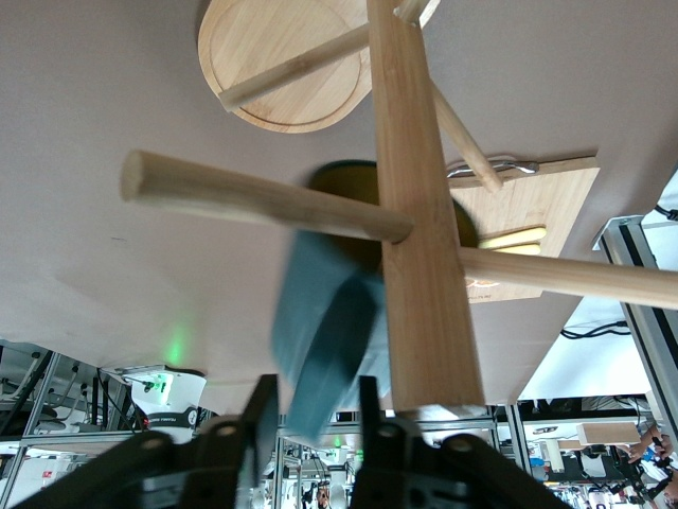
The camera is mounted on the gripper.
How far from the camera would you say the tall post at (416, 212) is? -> about 0.125 m
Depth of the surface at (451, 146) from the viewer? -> about 0.420 m
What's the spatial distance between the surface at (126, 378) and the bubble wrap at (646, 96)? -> not visible
